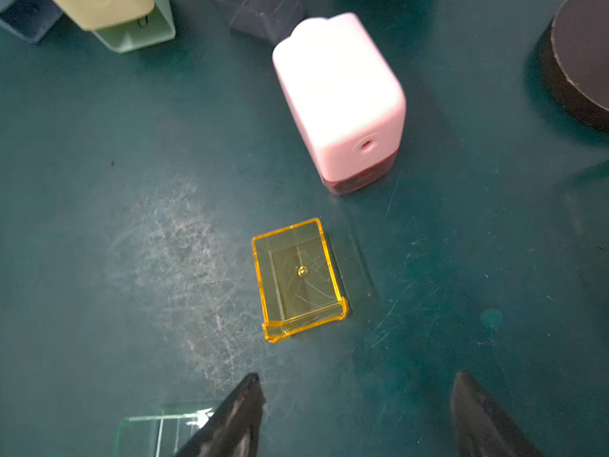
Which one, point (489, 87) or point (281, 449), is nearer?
point (281, 449)

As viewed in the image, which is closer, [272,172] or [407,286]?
[407,286]

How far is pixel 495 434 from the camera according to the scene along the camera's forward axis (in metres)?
0.06

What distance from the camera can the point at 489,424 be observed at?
0.214 ft

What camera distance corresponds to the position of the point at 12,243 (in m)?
0.25

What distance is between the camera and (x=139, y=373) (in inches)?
8.25

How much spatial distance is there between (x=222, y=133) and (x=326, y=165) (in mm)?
120

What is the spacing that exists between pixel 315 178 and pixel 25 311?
0.22 meters

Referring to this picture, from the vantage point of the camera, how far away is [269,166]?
233 mm

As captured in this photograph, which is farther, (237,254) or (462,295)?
(237,254)

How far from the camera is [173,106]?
0.26 m

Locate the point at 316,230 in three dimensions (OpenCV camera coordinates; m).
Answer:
(0.011, 0.001, 0.213)

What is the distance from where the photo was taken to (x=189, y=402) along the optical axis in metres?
0.20

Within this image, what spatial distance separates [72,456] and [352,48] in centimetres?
28.1

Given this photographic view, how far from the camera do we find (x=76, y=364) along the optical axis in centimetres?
21.8

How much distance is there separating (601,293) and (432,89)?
0.624 ft

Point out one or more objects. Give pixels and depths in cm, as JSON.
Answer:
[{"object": "dark green bench", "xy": [66, 197], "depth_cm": 25.3}, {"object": "yellow tray", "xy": [300, 278], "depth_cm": 20.7}]

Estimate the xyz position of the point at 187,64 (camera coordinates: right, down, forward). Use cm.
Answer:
(-9.9, -13.4, 26.9)
